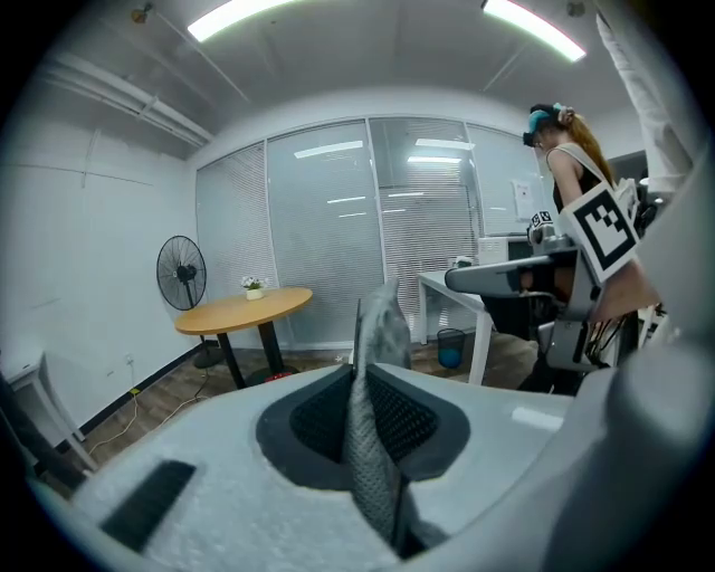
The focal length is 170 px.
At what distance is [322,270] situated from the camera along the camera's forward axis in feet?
5.341

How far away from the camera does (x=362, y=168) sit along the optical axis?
144.1 cm

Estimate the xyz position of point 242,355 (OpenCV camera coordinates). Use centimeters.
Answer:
(-135.4, 87.6, 166.9)

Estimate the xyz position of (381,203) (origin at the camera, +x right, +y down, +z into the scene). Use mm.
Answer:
(224, -737, 1497)

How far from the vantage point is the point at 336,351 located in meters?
1.719

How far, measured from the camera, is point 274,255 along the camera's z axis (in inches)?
63.15

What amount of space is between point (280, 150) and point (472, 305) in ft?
7.006

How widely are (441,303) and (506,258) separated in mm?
968

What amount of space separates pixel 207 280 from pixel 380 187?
89.73 inches

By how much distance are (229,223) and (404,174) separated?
6.329 feet

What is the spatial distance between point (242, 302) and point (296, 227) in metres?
0.861

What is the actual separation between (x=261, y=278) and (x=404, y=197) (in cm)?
166.8

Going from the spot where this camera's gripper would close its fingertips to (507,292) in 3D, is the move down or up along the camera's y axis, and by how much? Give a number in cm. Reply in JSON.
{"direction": "up", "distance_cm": 4.4}

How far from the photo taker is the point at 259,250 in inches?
62.84

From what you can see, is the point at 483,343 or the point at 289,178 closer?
the point at 483,343

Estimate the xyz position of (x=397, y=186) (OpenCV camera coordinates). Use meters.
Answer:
(0.377, -0.919, 1.464)

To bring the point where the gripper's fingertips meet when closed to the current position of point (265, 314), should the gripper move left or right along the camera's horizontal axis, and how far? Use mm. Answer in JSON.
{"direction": "left", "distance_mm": 489}

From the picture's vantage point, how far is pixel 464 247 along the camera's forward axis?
1.542m

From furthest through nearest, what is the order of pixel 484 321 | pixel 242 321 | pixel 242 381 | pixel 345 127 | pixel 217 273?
pixel 217 273 → pixel 345 127 → pixel 242 381 → pixel 242 321 → pixel 484 321

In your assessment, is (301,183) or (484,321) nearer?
(484,321)

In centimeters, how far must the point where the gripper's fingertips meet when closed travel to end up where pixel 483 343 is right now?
82.2

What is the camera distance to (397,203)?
1494 millimetres

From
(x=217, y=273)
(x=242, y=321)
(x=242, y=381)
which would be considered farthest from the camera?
(x=217, y=273)

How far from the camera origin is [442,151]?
54.25 inches

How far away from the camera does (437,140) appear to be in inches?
53.35

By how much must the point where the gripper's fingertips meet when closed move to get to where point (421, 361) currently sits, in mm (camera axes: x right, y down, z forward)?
(566, 663, 1267)
